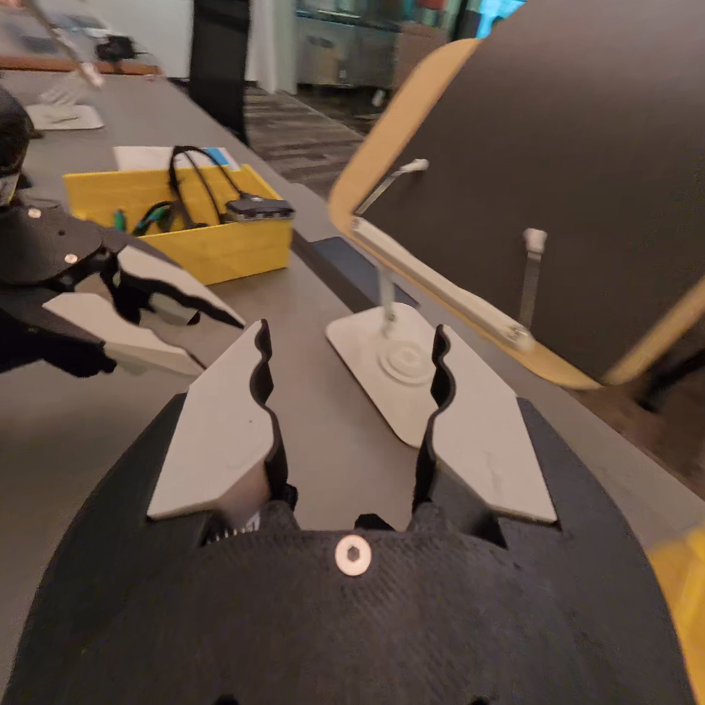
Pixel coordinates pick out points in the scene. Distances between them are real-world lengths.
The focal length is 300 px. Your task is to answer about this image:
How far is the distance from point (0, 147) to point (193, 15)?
1.87 meters

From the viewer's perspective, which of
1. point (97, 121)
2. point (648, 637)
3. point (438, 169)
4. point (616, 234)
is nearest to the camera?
point (648, 637)

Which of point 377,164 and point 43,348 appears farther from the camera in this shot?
point 377,164

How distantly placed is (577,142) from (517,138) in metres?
0.05

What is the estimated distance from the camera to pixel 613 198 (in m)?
0.23

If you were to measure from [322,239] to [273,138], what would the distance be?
3.17 m

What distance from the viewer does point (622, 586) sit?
50 mm

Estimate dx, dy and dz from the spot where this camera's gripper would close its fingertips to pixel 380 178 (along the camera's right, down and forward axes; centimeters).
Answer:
(3.0, -18.0, 17.8)

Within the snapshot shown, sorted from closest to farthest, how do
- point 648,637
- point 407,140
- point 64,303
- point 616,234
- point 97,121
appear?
point 648,637 → point 64,303 → point 616,234 → point 407,140 → point 97,121

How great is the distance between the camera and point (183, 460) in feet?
0.23

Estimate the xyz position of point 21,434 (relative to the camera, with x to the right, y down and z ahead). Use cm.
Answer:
(-33.7, 8.3, 30.1)

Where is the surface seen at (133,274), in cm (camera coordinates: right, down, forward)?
(-16.1, -5.8, 21.8)

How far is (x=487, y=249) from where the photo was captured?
26.9 centimetres

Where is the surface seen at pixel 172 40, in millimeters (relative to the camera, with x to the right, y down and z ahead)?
(-2185, -3792, 3596)

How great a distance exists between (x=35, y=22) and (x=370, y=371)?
1.98 metres

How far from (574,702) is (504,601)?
0.036 ft

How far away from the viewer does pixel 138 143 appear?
851mm

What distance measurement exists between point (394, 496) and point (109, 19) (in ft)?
17.96

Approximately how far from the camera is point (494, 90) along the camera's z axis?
0.29 metres

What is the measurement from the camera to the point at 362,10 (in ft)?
12.87

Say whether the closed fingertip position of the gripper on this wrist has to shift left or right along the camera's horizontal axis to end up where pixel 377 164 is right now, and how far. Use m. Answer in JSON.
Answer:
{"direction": "right", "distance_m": 0.028}

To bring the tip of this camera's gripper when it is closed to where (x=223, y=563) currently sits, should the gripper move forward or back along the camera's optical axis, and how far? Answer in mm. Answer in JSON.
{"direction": "back", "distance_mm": 104}

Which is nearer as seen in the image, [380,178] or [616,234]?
[616,234]

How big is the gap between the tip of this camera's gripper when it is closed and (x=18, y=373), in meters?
0.43

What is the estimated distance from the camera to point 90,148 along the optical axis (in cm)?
78.5

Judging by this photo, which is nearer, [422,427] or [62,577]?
[62,577]

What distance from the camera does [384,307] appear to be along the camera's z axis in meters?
0.44
